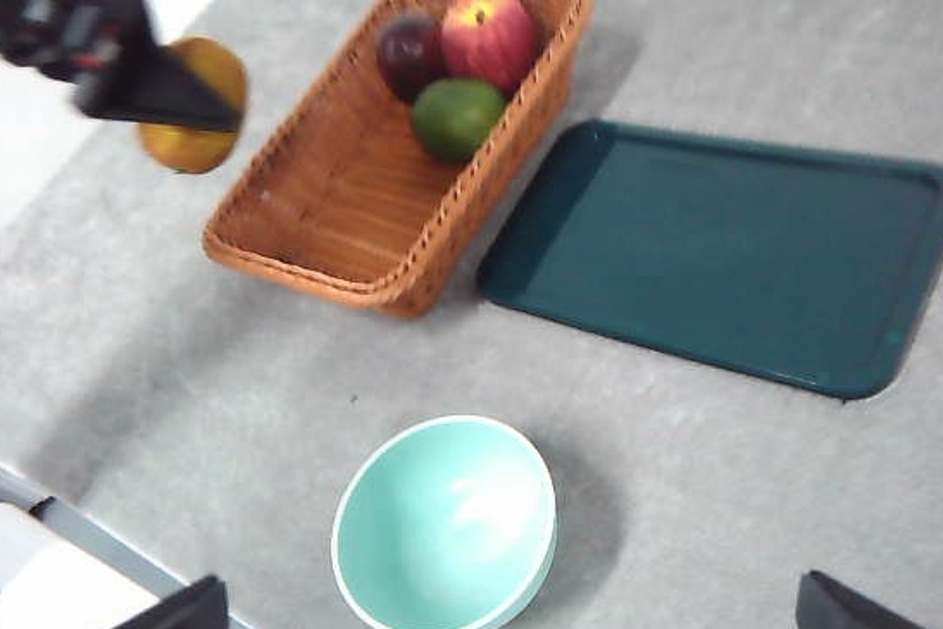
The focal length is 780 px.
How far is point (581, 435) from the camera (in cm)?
45.0
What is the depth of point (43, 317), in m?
0.666
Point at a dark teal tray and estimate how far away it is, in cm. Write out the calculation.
Position in the image: (776, 262)
Opposite edges: (529, 186), (927, 291)
Size in pixels = sqrt((927 - 529)^2 + (291 - 186)^2) = 412 px
Real size ≈ 26.7 cm
Distance from the camera = focal length * real size / size in pixels = 780 * 26.7 / 412 = 50.5 cm
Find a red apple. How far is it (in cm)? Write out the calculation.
Position in the image: (488, 35)
Opposite edges: (443, 48), (538, 48)
Size in pixels = 538 - 443 = 95 px
Real size ≈ 6.7 cm
Distance from the camera = focal length * real size / size in pixels = 780 * 6.7 / 95 = 55.0 cm
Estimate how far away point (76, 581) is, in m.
0.513
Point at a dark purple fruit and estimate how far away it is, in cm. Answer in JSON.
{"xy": [407, 50], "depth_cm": 57.4}
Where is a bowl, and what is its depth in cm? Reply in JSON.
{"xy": [442, 541], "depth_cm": 43.7}
